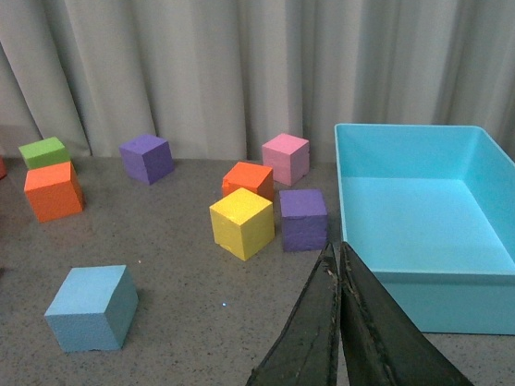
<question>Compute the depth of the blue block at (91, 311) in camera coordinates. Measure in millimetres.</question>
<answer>338</answer>
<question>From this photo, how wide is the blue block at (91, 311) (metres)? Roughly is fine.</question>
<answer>0.08</answer>
